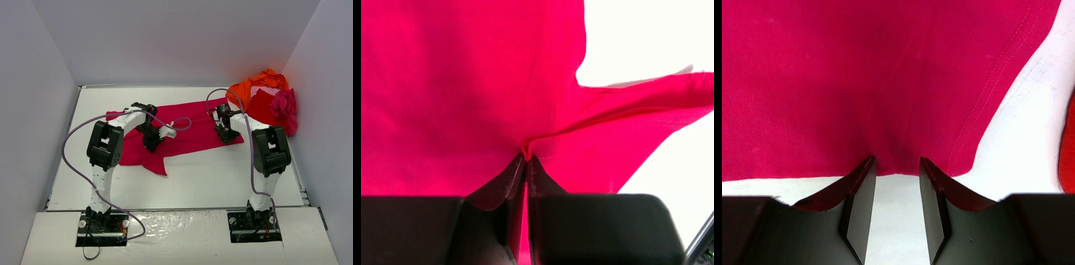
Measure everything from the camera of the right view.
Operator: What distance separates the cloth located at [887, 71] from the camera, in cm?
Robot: 11.9cm
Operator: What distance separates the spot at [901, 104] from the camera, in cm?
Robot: 13.3cm
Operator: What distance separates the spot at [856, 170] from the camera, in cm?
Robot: 11.5cm
